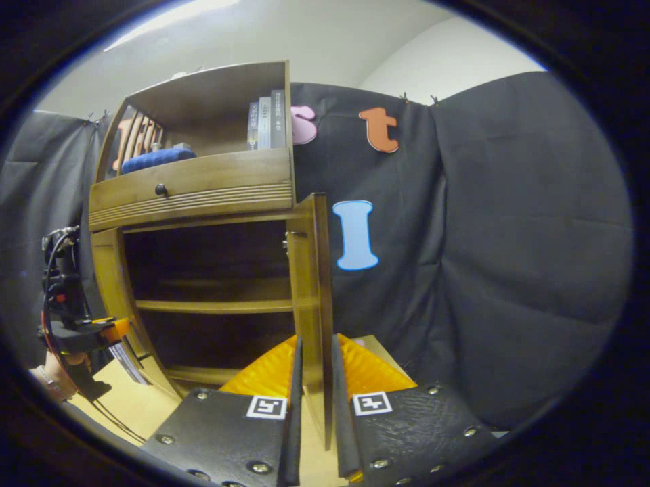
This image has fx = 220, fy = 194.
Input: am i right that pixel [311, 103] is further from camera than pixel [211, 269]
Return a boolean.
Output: True
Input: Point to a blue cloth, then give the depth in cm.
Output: [158, 159], 35.9cm
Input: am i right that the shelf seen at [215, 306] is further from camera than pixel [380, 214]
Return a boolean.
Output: False
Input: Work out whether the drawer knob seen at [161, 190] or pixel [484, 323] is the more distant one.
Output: pixel [484, 323]
